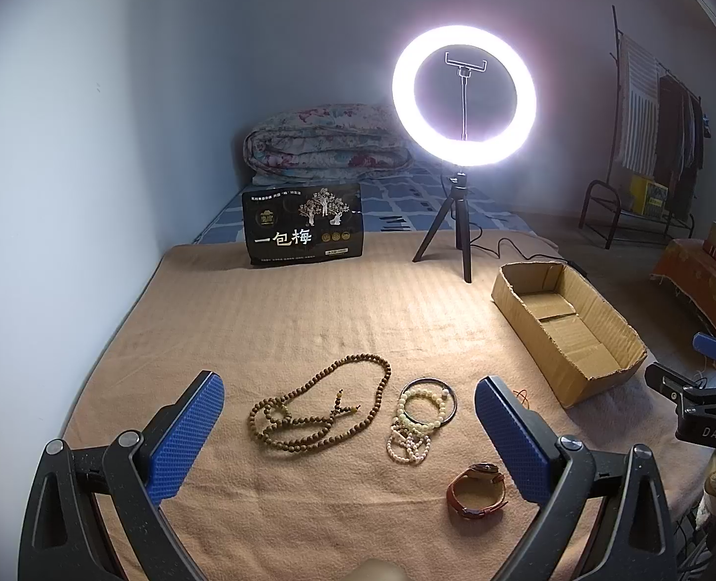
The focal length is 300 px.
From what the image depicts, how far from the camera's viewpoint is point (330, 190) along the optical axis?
56.7 centimetres

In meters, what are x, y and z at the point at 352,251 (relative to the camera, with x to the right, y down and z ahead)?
(-0.012, -0.081, 0.623)

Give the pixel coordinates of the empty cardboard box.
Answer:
(587, 368)

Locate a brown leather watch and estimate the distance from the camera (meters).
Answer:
(476,491), 0.238 meters

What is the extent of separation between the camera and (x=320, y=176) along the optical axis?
1205mm

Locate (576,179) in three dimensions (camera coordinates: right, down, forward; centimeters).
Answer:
(162.5, -81.8, 171.2)

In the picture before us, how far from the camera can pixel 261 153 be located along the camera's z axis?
3.622 feet

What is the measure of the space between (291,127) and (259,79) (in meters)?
0.50

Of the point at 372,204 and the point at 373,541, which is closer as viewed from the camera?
the point at 373,541

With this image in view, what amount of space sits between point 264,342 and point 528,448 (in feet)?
1.31

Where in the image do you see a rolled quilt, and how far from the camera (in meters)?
(325, 144), 1.137 meters

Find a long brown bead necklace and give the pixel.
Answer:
(320, 412)

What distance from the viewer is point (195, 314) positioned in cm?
46.5

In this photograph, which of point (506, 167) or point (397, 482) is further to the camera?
point (506, 167)

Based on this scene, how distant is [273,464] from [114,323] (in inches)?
16.09

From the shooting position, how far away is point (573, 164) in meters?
1.65

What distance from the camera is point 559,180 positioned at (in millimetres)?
1731

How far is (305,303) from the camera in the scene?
0.50 meters

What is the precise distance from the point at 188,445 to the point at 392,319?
403 mm

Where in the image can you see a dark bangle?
[452,396]

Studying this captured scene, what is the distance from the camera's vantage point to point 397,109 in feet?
1.45

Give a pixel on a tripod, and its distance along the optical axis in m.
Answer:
[461, 217], 0.543 m
